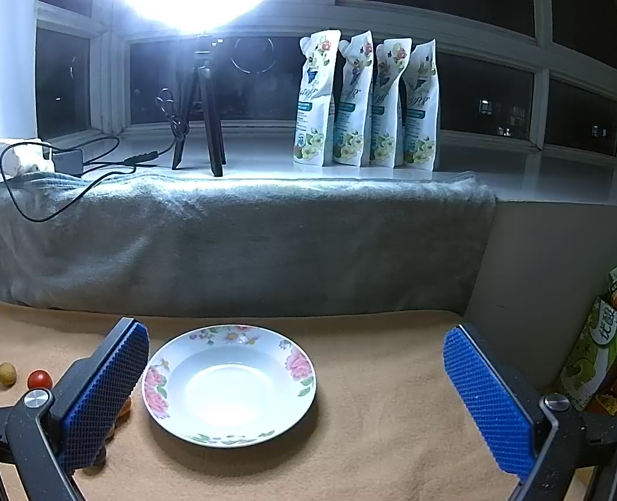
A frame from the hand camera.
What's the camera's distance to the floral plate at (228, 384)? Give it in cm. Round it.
37 cm.
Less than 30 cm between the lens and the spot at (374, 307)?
No.
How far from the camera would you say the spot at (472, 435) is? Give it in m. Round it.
0.30 m.
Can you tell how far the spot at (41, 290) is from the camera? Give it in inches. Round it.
16 in.
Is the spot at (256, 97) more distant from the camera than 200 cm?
No.
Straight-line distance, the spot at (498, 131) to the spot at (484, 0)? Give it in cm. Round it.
50 cm.
